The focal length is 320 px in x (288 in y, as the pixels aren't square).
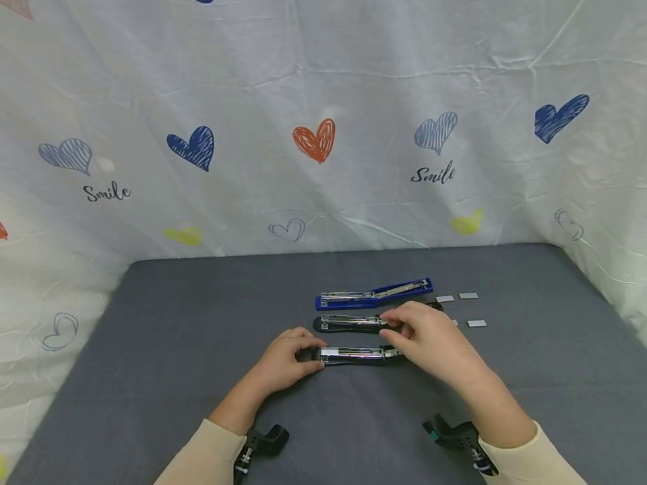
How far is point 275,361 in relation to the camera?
0.491m

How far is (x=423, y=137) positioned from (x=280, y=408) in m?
0.523

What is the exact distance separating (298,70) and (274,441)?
56.7cm

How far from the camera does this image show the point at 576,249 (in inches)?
26.26

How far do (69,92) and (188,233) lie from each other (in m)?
0.330

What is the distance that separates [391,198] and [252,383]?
1.436 feet

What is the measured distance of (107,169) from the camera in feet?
1.751

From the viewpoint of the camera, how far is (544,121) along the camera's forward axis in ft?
1.752

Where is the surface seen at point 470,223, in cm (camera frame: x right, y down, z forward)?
(30.6, -4.4, 68.2)

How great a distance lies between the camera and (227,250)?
73.8 centimetres

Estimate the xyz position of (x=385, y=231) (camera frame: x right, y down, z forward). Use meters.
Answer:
(0.135, -0.028, 0.707)

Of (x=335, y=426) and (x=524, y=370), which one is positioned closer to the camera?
(x=335, y=426)

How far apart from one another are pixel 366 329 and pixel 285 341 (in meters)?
0.163

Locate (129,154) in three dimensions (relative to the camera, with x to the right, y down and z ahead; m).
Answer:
(-0.321, -0.162, 0.515)

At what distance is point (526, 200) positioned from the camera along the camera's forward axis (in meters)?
0.632

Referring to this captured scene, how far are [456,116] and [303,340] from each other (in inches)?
18.72

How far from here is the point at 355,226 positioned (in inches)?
26.70

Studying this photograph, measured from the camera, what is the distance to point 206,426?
0.425 m

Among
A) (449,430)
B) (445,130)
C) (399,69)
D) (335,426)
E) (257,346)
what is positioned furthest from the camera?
(257,346)

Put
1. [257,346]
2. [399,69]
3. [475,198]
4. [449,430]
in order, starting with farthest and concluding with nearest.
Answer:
[475,198] → [257,346] → [399,69] → [449,430]

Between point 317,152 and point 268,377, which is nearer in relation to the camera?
point 268,377

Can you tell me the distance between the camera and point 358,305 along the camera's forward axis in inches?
24.17

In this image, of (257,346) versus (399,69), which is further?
(257,346)
